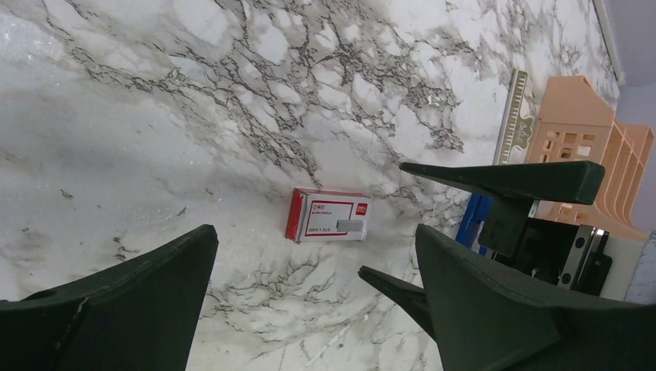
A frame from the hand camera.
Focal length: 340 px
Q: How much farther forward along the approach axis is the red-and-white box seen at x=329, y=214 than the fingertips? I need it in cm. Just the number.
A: 6.6
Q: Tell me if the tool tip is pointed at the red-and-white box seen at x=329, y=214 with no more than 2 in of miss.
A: nope
